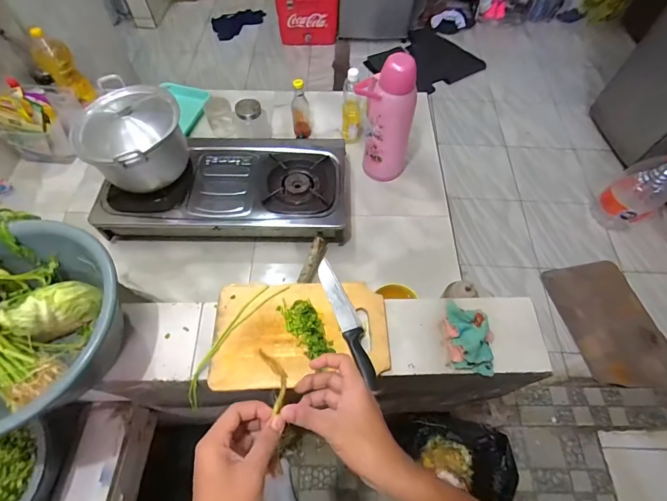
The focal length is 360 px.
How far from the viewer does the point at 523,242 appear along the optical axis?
5.747 ft

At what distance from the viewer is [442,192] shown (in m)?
1.168

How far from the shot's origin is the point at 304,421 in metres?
0.356

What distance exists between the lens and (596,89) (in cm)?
203.9

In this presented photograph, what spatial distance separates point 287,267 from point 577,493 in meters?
1.219

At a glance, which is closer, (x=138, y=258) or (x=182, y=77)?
(x=138, y=258)

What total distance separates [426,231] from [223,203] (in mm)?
590

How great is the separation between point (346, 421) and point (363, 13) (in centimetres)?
261.7

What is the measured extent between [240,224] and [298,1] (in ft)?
6.702

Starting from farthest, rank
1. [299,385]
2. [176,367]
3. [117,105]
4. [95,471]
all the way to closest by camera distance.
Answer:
[117,105]
[95,471]
[176,367]
[299,385]

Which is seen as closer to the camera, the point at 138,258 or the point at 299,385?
the point at 299,385

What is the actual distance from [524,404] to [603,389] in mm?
334

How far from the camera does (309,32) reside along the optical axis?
2460 mm

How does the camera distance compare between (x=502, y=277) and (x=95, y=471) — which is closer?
(x=95, y=471)

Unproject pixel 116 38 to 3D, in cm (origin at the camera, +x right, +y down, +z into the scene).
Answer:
(-109.3, -106.9, 180.7)

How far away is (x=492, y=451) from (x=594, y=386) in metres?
0.625

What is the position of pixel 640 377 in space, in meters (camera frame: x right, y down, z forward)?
(1.262, 0.521, 1.477)

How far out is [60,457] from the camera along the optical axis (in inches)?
26.09

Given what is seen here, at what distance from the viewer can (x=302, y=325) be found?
607 mm

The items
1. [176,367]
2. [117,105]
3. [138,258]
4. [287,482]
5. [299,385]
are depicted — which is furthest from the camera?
[287,482]

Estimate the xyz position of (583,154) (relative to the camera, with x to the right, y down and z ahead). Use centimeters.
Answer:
(147.4, -56.6, 211.5)

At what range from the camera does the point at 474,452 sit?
1088mm

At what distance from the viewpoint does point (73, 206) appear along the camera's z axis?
1.207 meters
